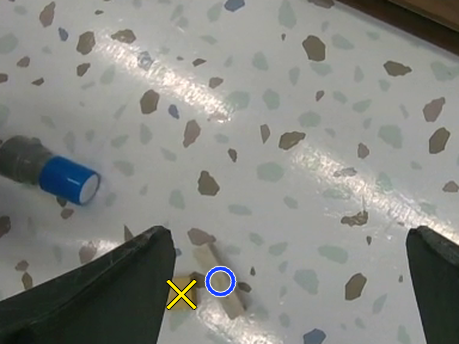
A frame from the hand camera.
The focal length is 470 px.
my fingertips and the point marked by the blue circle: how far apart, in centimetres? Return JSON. {"result_cm": 18.1}
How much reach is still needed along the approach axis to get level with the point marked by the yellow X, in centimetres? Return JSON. {"result_cm": 6.6}
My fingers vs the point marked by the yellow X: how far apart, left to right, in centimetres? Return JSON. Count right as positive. {"right_cm": -7.6}
